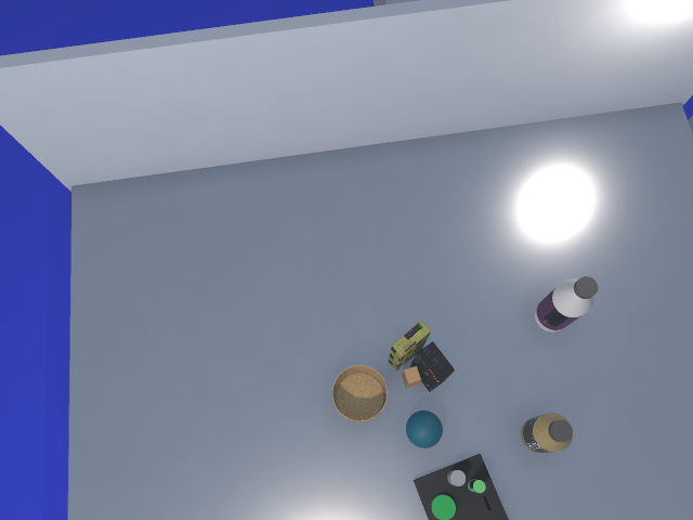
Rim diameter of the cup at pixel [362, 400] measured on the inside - 8.2 cm
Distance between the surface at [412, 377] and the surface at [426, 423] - 7.0 cm
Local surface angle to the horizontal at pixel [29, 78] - 90 degrees
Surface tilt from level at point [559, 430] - 1 degree
